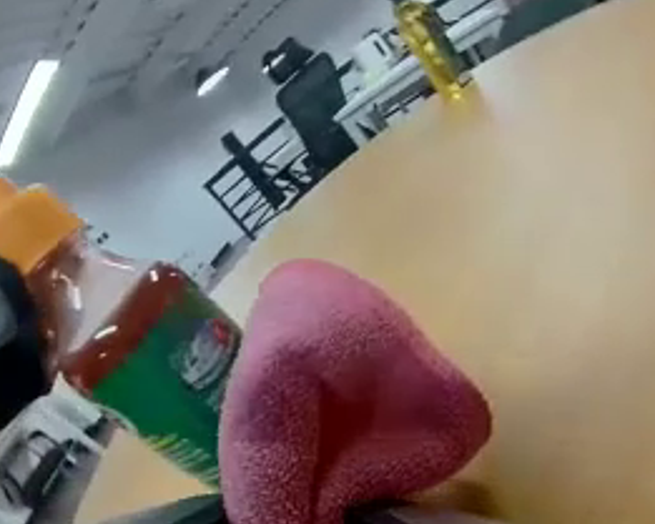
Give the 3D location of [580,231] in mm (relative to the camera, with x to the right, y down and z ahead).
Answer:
(123, -17, 170)

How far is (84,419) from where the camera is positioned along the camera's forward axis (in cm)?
300.4

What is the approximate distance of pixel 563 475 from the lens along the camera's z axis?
9.2 centimetres

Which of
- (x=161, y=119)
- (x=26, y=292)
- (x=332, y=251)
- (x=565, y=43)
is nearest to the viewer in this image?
(x=26, y=292)

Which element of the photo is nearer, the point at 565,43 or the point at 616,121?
the point at 616,121

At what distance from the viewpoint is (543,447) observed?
103mm

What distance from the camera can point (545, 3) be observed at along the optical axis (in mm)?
618

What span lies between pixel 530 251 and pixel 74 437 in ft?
11.040

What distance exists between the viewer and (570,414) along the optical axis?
0.106 meters

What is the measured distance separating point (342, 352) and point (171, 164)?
6110mm

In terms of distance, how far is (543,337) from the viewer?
13.9cm

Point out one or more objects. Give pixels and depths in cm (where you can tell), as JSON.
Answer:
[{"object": "pink-red cloth", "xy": [312, 507]}, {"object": "bottle", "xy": [136, 342], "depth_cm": 9.5}]

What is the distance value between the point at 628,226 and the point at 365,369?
14.5 cm

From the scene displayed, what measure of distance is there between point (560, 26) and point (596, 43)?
19.6 cm

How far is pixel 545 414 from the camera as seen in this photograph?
11.2cm

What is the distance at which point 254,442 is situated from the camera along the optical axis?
0.080 meters

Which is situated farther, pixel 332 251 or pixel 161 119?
pixel 161 119

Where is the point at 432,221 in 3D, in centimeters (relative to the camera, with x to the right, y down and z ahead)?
(7.9, -3.1, 28.1)
